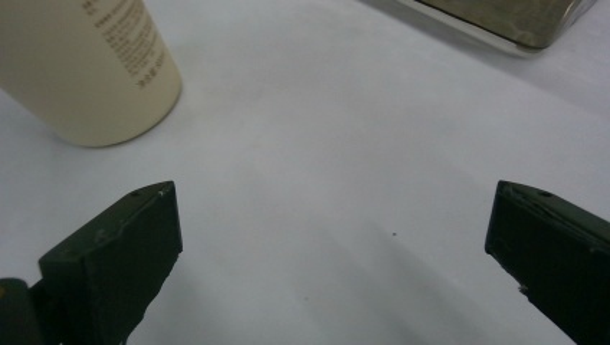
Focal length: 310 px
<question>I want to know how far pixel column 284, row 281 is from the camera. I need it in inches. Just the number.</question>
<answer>5.2</answer>
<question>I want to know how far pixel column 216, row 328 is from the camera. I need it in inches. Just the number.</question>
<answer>4.9</answer>
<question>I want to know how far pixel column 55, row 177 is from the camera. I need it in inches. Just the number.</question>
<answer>6.6</answer>
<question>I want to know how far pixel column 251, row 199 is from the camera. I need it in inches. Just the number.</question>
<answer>6.0</answer>
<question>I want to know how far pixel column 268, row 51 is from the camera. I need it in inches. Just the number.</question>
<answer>8.1</answer>
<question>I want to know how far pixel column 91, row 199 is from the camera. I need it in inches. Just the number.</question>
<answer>6.3</answer>
